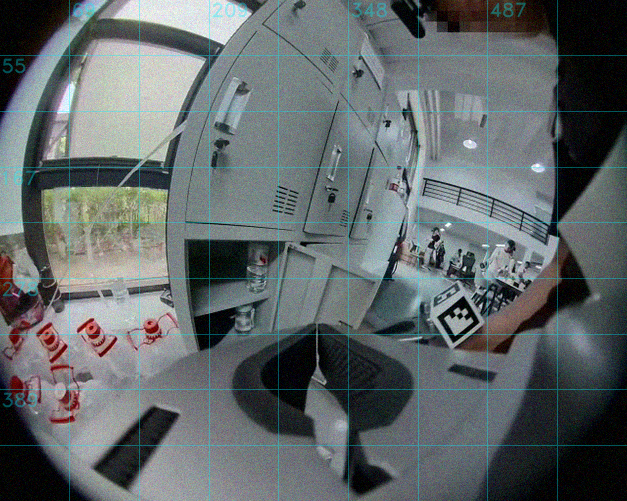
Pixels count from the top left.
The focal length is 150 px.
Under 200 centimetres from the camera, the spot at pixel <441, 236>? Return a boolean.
false
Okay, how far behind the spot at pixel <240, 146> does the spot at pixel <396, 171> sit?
66.7 centimetres
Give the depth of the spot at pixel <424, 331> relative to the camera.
19.2 centimetres
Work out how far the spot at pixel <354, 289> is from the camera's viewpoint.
34.4 centimetres
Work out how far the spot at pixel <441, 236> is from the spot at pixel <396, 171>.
489.0 centimetres
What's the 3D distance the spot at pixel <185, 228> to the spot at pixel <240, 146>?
17.8 centimetres
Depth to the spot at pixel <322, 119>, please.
32.2 centimetres
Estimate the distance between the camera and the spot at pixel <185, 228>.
20.8 centimetres
